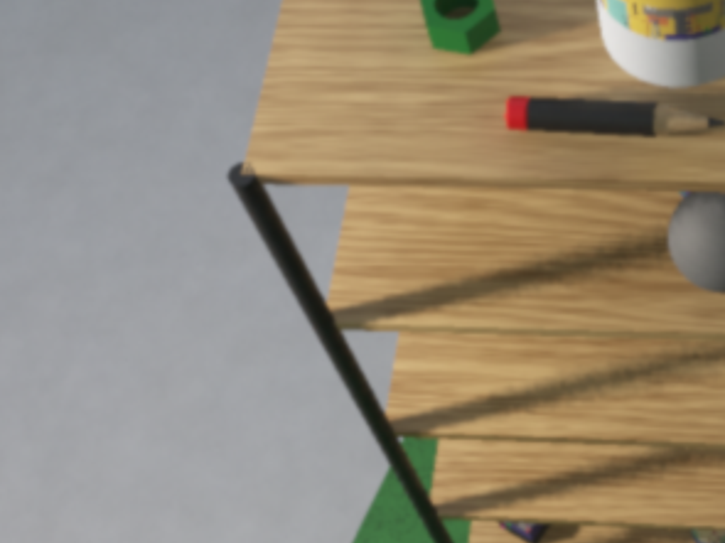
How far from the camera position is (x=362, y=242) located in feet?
3.25

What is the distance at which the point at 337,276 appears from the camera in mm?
981

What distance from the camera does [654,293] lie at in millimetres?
923

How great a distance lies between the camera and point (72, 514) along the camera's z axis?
260.2 cm
